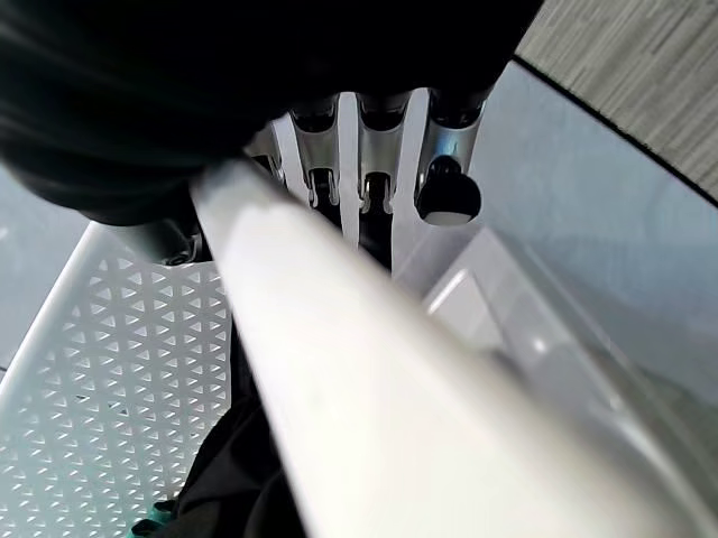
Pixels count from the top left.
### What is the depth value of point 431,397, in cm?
Approx. 4.4 centimetres

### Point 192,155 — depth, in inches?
Approx. 2.4 inches

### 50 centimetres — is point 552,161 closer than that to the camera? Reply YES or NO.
YES

